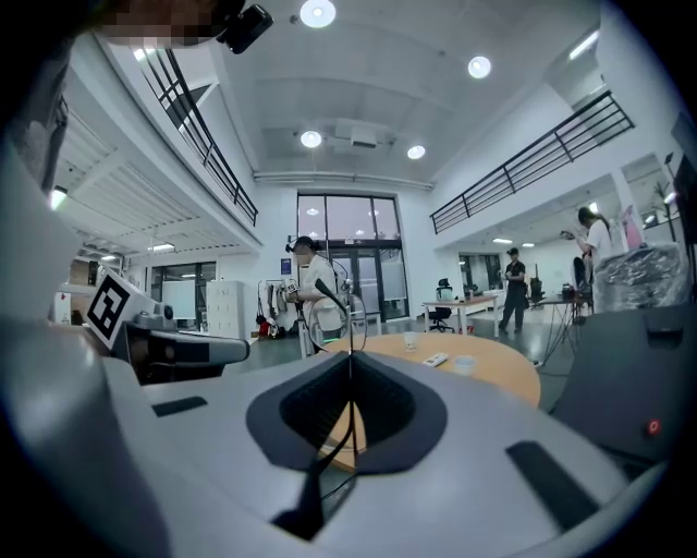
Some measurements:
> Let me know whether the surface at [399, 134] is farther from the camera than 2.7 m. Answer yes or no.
Yes.
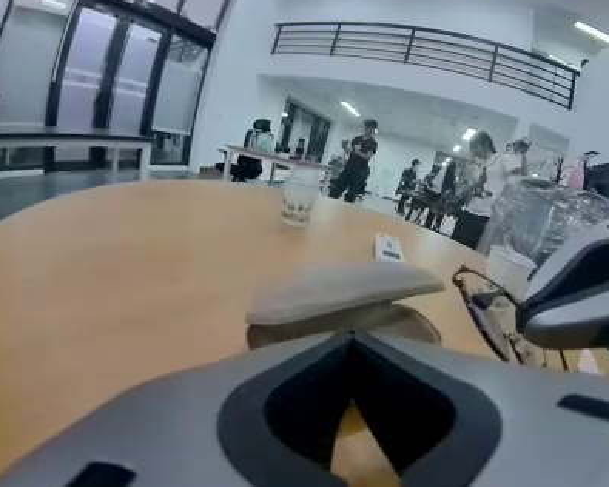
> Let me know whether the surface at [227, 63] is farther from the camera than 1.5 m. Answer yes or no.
Yes.
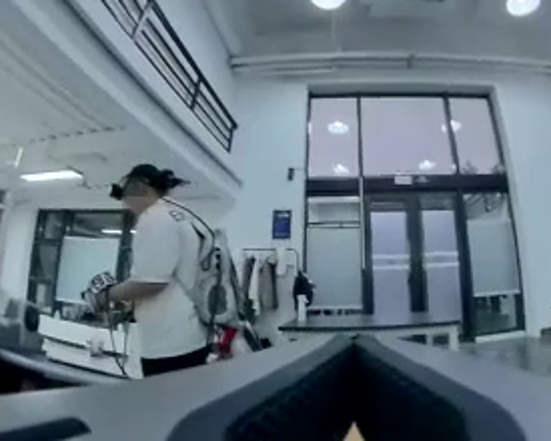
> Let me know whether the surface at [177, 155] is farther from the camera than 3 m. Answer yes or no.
Yes.
